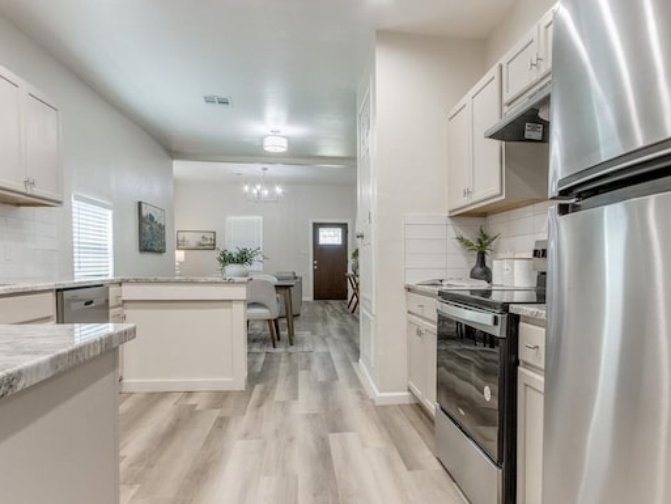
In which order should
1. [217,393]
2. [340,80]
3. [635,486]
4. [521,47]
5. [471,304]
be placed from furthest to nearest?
[340,80], [217,393], [521,47], [471,304], [635,486]

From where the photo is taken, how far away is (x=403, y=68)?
2.78 metres

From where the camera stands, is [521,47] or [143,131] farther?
[143,131]

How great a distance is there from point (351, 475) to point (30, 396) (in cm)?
163

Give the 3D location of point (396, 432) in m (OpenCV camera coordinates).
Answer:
(0.36, 1.08, 2.29)

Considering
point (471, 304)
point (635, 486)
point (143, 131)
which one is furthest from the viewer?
point (143, 131)

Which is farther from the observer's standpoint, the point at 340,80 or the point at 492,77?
the point at 340,80

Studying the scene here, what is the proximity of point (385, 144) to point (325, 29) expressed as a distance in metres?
0.99

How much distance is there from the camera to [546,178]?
2198 millimetres

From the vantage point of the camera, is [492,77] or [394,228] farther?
[394,228]

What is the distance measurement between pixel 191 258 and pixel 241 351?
6.20 m

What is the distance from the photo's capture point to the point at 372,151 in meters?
2.90

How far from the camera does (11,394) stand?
493 mm

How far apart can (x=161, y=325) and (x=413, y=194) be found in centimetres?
221

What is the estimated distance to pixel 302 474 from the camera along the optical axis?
1.81 meters

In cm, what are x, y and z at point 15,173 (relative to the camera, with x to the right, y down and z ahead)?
(-206, -50, 217)

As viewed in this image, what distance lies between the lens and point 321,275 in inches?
349

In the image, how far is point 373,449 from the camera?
208 cm

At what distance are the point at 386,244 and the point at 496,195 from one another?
32.5 inches

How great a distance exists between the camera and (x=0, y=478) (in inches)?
19.3

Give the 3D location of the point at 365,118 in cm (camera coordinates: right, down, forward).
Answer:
(26, -120, 328)

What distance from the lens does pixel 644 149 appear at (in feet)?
2.67

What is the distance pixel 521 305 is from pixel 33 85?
134 inches
